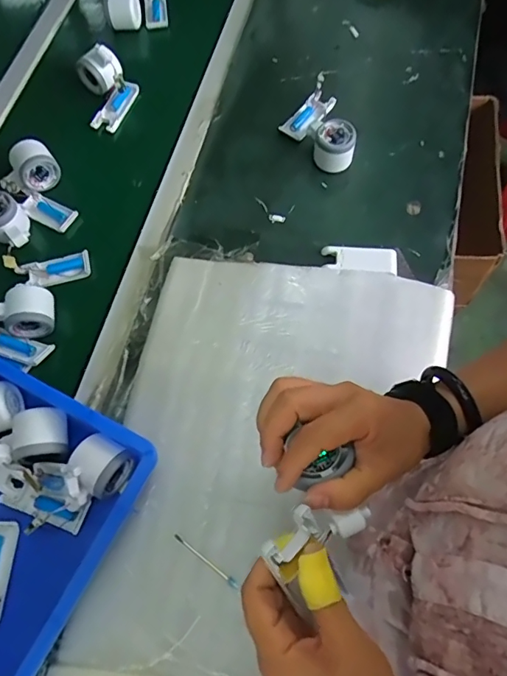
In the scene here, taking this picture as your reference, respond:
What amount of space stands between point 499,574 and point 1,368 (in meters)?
0.52

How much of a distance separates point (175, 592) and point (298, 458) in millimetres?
309

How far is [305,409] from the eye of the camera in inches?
12.35

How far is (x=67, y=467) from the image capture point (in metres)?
0.49

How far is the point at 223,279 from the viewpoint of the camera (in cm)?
63.8

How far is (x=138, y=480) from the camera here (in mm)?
496

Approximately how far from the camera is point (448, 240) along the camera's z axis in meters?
0.66

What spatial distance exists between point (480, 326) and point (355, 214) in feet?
2.51

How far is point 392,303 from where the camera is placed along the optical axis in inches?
24.61

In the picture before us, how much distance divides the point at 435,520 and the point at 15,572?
1.482 feet

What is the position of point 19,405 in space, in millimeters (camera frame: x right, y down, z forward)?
(-282, 81, 563)

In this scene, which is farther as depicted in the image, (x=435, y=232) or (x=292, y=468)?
(x=435, y=232)

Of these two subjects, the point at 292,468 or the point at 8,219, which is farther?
the point at 8,219

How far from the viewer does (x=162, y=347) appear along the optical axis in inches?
23.73

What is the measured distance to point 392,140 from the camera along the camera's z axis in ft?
2.40

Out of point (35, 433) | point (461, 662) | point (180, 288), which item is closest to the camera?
point (461, 662)

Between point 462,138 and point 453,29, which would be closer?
point 462,138

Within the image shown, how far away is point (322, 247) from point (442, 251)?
167 millimetres

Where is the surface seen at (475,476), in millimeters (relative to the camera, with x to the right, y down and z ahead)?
(134, 83, 281)

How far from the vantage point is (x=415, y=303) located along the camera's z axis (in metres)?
0.62

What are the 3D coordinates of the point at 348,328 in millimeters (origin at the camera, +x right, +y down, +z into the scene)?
(125, -12, 618)

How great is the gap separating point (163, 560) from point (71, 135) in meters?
0.66

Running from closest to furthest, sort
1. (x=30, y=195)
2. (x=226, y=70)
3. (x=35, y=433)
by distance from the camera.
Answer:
(x=35, y=433), (x=30, y=195), (x=226, y=70)
